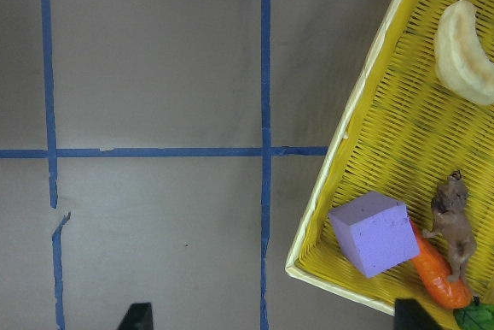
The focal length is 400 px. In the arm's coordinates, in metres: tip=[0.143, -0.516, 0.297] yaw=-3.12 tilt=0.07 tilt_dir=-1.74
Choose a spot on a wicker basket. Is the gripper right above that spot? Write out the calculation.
Wicker basket: pixel (407, 132)
Going straight down, the gripper lands at: (251, 206)
Error right in the picture ≈ 0.176 m
Error up in the picture ≈ 0.081 m
Picture right, in the arm's axes = (cos(yaw), sin(yaw)) = (cos(-3.12), sin(-3.12)) = (-1.000, -0.022)
Picture up, in the arm's axes = (-sin(yaw), cos(yaw)) = (0.022, -1.000)
Move = error right × picture right + error up × picture up = 0.176 × (-1.000, -0.022) + 0.081 × (0.022, -1.000) = (-0.174, -0.085) m
Target = tip + move = (0.143, -0.516) + (-0.174, -0.085) = (-0.031, -0.601) m
Distance to move = √((-0.174)² + (-0.085)²) = 0.194 m
Lined up (within 0.02 m)? 0.194 ≥ 0.02, so no
